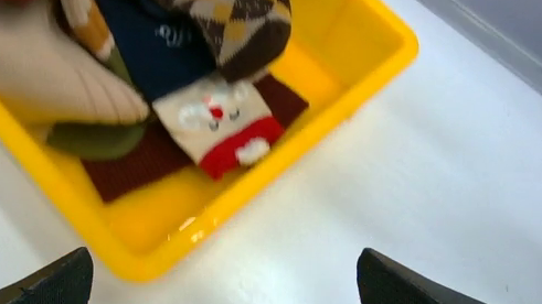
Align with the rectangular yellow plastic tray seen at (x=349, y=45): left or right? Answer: For the rectangular yellow plastic tray seen at (x=349, y=45), it's right.
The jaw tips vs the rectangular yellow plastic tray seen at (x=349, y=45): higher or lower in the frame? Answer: The jaw tips are lower in the frame.
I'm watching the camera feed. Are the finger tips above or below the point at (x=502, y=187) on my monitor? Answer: The finger tips appear below the point at (x=502, y=187) in the 2D image.
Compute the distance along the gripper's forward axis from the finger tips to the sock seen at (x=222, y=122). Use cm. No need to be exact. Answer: Approximately 14 cm.
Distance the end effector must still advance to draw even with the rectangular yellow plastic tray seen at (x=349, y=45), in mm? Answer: Roughly 211 mm ahead of the tips.
